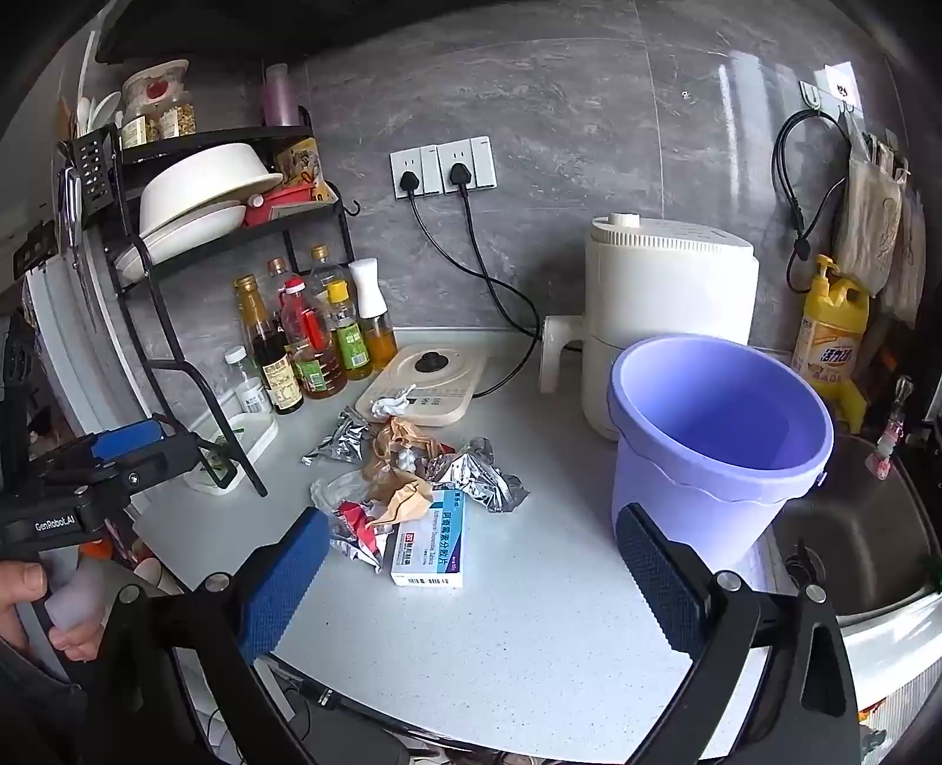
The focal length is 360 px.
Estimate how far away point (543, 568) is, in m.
0.301
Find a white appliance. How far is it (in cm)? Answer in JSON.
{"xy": [655, 277], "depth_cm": 28.9}
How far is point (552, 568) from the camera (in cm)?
29.9
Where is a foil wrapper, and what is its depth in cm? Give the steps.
Pixel: (469, 471)
Edges: (453, 453), (498, 512)
Apparent size = sqrt((498 - 453)^2 + (512 - 453)^2) = 74 px
True size ≈ 7.7 cm
Distance = focal length * true size / apparent size = 360 * 7.7 / 74 = 37.5 cm
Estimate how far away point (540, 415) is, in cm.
48.8
